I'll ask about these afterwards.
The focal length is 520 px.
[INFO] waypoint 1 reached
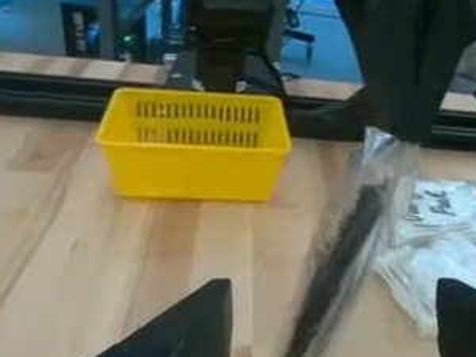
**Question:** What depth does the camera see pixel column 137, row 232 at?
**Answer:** 405 mm.

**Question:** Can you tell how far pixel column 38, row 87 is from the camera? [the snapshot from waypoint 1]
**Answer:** 596 mm.

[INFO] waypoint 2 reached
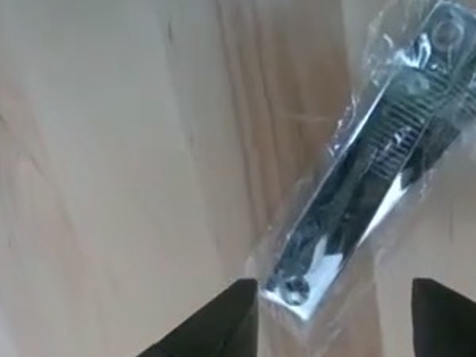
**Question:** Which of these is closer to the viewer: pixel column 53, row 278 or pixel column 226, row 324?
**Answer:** Pixel column 226, row 324.

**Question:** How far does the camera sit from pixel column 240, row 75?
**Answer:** 123 mm.

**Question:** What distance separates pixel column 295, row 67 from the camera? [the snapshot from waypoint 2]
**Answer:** 118 mm.

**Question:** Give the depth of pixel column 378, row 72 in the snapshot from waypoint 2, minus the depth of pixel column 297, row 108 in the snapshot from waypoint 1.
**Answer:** -470 mm.

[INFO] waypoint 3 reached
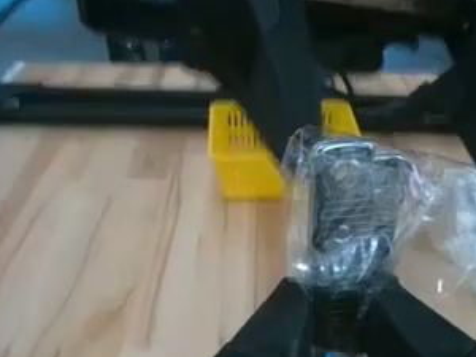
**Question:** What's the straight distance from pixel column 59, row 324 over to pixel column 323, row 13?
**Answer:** 328 mm.

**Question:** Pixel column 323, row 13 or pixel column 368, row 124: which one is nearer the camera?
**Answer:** Pixel column 323, row 13.

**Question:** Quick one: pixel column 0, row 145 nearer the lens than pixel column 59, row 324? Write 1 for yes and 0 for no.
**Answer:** 0

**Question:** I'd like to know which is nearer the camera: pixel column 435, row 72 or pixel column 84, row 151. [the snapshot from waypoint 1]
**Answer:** Pixel column 435, row 72.

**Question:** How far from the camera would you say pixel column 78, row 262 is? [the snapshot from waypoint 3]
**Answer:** 457 mm.

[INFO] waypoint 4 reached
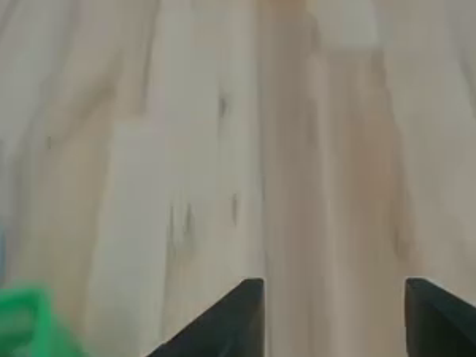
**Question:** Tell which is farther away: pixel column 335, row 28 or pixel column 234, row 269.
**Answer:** Pixel column 335, row 28.

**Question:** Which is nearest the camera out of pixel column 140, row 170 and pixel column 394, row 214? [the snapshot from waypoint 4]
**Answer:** Pixel column 394, row 214.

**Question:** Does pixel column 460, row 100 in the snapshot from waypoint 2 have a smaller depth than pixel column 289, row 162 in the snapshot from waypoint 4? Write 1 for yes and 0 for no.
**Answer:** 1

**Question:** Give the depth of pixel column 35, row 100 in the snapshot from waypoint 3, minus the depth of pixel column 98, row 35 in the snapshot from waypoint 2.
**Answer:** 546 mm.

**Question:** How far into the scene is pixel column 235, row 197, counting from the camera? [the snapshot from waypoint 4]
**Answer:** 289 mm.

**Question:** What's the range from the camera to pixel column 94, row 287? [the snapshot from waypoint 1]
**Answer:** 350 mm.

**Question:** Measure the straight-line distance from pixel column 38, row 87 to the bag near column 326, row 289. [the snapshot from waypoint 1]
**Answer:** 546 mm.

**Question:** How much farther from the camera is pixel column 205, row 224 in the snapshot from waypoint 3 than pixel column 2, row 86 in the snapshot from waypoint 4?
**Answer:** 96 mm.

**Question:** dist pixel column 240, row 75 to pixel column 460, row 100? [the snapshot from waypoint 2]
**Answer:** 50 mm.

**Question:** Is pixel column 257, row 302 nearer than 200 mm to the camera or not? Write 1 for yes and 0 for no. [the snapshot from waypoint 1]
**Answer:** 0

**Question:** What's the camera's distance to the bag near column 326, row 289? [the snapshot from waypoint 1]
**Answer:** 119 mm.

